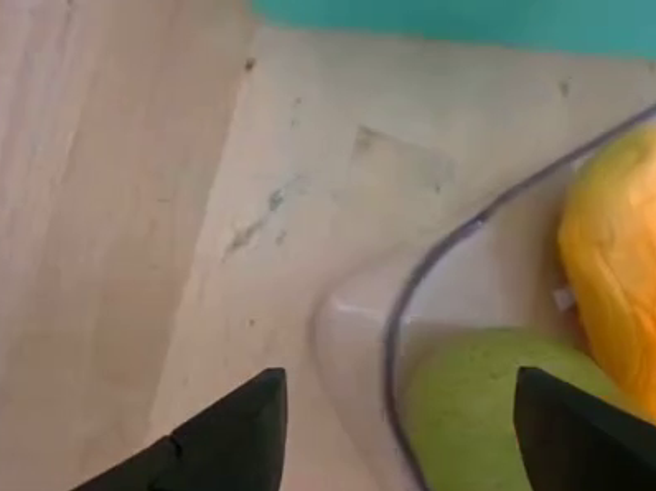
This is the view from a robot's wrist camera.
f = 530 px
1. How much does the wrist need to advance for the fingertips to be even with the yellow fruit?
approx. 81mm
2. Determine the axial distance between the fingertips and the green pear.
approx. 38mm
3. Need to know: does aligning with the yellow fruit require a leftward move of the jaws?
no
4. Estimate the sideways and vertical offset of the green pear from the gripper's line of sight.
right 31mm / down 39mm
